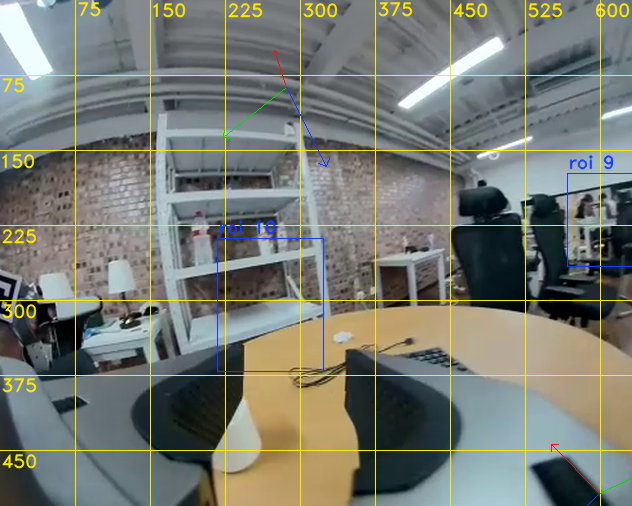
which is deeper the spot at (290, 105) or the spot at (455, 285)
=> The spot at (455, 285)
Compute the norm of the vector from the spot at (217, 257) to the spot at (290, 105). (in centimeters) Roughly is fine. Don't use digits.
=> One hundred fifty-nine centimetres
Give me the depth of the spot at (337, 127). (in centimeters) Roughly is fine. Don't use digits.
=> Two hundred twenty-five centimetres
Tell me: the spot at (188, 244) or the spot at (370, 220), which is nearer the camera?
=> The spot at (188, 244)
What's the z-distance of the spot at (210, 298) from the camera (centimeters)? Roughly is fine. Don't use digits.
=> One hundred forty-eight centimetres
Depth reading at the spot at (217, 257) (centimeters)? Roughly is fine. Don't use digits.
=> One hundred fifty-three centimetres
